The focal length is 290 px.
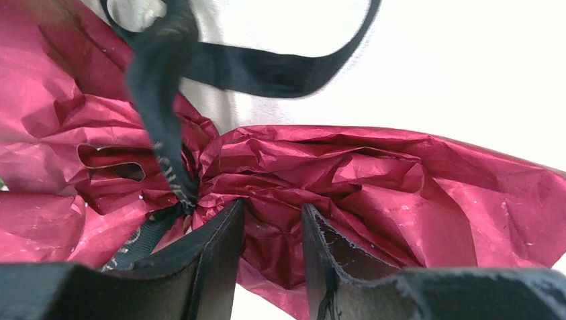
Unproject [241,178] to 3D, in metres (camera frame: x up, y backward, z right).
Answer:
(-0.009, -0.143, -0.020)

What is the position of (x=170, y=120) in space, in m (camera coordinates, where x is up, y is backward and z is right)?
(0.018, -0.131, -0.051)

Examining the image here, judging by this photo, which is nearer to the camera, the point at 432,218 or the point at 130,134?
the point at 432,218

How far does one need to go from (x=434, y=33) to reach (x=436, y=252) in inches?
4.00

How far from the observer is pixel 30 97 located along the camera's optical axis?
136mm

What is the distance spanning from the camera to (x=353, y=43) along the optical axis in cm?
14.8

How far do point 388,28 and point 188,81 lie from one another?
0.114 m

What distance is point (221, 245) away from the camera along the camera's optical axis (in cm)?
9.7

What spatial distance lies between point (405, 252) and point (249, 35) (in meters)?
0.136

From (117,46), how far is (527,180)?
0.675 feet

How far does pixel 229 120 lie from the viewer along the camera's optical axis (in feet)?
0.561

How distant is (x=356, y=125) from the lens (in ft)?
0.500

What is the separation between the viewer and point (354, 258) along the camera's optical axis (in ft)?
0.256

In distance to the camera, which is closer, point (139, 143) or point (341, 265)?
point (341, 265)

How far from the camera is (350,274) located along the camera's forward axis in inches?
2.47

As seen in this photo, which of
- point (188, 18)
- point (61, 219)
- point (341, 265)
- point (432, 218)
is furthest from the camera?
point (188, 18)

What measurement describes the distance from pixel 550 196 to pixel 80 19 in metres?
0.238

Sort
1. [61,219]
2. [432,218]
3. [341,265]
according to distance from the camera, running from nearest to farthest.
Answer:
[341,265], [432,218], [61,219]

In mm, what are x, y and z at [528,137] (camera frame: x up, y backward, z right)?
(11, -132, 115)

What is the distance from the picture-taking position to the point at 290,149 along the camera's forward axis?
0.457 ft

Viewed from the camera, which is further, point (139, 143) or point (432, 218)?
point (139, 143)

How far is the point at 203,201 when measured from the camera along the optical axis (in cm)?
14.7

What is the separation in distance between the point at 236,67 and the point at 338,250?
0.390 feet
